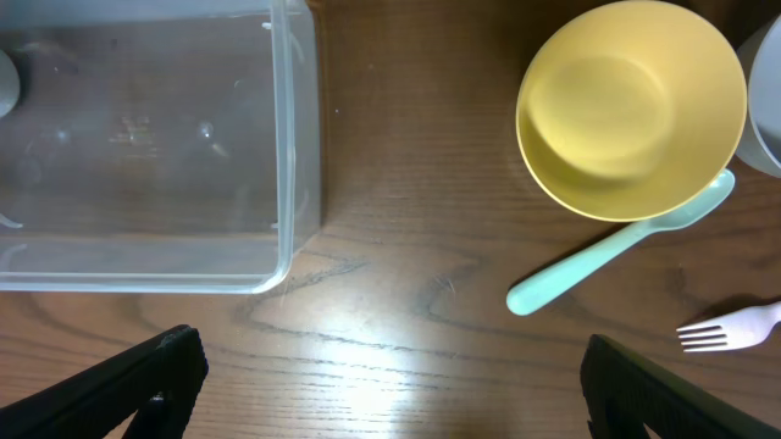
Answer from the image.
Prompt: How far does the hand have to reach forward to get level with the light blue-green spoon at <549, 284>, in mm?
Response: 158

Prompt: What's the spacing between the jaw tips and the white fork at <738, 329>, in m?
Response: 0.286

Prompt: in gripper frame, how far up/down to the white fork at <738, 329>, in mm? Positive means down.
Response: 103

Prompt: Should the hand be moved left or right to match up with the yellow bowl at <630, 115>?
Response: right

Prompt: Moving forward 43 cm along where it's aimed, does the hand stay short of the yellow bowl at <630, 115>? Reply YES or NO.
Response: NO

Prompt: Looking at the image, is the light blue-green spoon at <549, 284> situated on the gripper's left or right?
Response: right

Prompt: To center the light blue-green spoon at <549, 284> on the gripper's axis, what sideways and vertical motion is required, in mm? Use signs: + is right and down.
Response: (111, 84)

